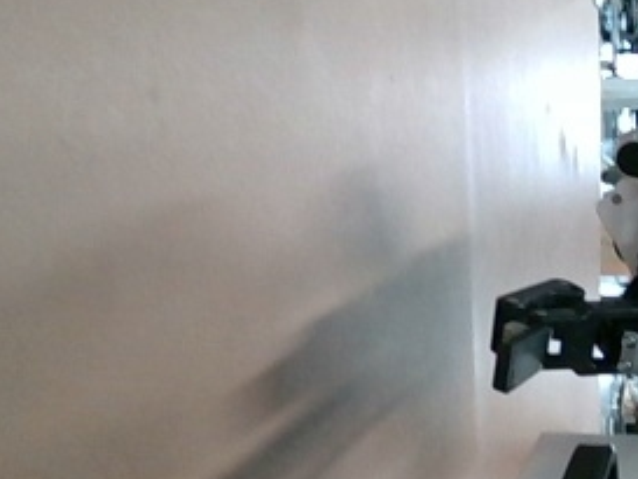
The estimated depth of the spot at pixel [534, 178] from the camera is 0.972 m.
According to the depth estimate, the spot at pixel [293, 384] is 0.432 m from the camera.
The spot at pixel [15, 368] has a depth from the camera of 0.272 m.
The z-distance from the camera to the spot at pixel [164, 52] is 0.344 m.
